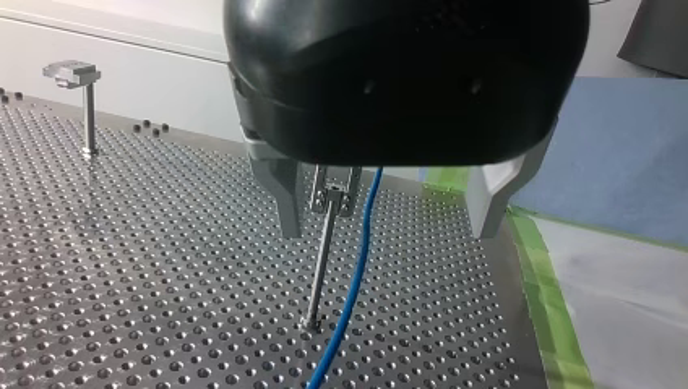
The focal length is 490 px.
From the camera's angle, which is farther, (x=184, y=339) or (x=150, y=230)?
(x=150, y=230)

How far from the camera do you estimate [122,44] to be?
1179 millimetres

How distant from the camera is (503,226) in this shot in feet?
2.218

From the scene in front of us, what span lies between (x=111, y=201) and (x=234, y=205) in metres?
0.131

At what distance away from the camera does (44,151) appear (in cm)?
61.8

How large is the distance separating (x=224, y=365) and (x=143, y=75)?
3.434ft

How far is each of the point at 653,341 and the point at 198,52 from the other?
1.079 meters

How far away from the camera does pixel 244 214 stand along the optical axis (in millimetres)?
565

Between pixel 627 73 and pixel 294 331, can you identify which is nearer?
pixel 294 331

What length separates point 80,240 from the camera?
46.0 centimetres

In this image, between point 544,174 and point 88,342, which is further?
point 544,174

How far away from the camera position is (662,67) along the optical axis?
1119 mm

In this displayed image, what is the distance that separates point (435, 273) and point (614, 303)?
0.679 ft

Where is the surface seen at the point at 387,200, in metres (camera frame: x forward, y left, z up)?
(0.684, -0.052, 0.013)

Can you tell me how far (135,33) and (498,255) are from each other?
1.043m

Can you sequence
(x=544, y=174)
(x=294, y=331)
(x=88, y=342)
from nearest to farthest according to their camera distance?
1. (x=88, y=342)
2. (x=294, y=331)
3. (x=544, y=174)

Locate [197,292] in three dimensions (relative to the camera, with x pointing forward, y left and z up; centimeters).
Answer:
(42.2, 13.0, -7.1)

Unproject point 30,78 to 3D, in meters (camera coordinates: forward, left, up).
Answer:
(1.226, 0.794, 0.326)

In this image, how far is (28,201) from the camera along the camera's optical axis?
50.5 cm

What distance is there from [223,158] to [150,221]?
21.6 cm

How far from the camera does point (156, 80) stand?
1.212 meters

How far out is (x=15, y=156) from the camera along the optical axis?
59.0 cm

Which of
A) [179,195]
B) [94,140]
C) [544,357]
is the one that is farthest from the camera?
[94,140]
